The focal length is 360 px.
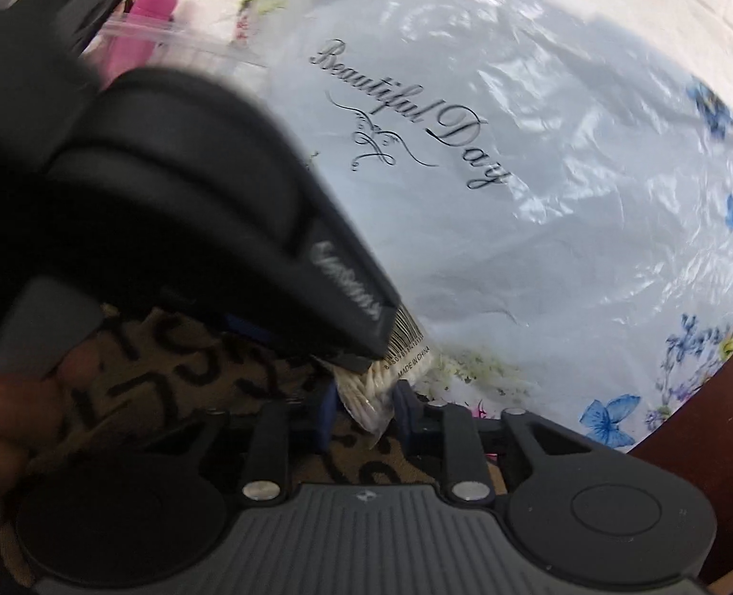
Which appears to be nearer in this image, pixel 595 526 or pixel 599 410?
pixel 595 526

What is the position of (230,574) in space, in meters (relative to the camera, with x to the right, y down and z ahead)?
(-0.019, 0.038, 0.034)

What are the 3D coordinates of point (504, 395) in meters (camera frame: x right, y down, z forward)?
(0.074, 0.052, 0.174)

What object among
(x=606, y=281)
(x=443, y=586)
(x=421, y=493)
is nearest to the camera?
(x=443, y=586)

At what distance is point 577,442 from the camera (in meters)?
0.066

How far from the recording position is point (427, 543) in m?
0.042

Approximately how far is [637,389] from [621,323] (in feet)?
0.123

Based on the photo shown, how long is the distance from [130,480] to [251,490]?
24mm

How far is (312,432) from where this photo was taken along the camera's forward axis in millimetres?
88

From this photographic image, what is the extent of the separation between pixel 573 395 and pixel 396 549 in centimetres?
15.6

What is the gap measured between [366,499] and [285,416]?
0.133 ft

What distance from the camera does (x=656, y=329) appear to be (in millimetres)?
134

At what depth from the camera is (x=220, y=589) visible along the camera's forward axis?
0.103ft

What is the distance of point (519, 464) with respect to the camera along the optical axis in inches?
2.58

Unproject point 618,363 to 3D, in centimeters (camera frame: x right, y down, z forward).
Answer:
(12.9, 3.3, 14.5)

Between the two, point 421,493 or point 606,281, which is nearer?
point 421,493

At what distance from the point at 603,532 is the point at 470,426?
47 millimetres

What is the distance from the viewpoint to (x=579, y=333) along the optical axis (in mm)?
156

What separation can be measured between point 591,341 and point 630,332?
2.2 centimetres

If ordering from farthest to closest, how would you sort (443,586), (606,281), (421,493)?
(606,281) → (421,493) → (443,586)

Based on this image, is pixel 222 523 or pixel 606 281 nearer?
pixel 222 523

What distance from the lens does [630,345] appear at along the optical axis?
0.465ft

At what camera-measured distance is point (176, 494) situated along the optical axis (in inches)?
1.90
